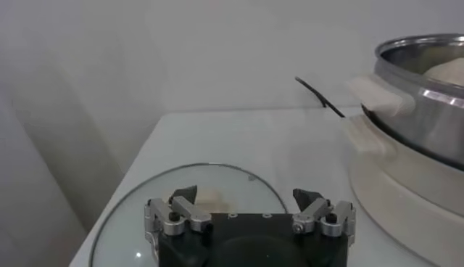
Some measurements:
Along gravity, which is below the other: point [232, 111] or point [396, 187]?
point [232, 111]
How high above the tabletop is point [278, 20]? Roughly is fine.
approximately 9 inches
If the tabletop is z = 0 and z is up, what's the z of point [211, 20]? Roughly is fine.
approximately 9 inches
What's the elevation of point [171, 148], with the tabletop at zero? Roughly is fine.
approximately 0 inches
